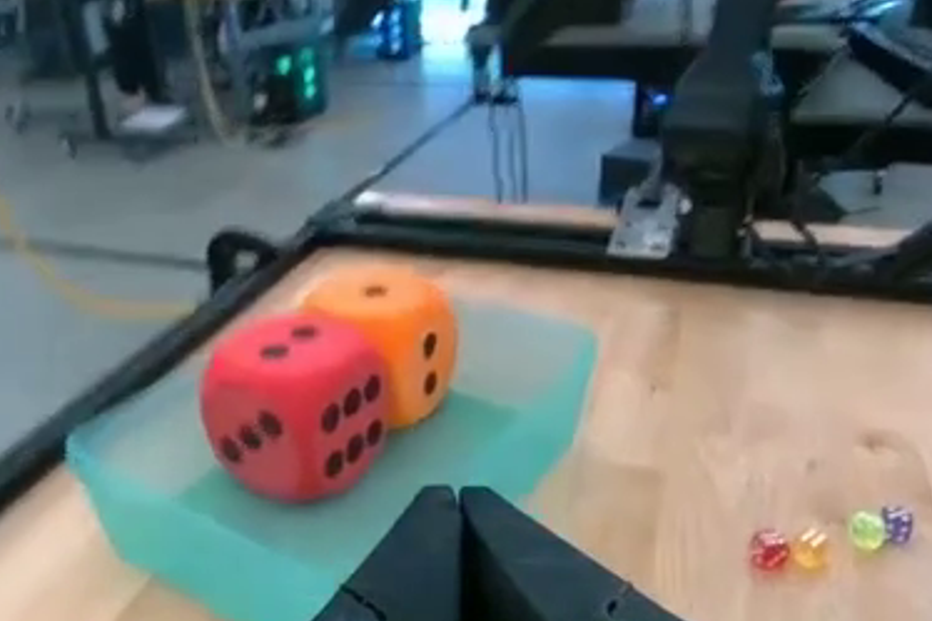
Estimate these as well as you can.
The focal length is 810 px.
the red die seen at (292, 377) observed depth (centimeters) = 41.4
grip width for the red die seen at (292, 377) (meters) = 0.103
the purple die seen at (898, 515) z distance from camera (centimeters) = 40.6
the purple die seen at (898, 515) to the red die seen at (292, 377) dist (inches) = 12.4
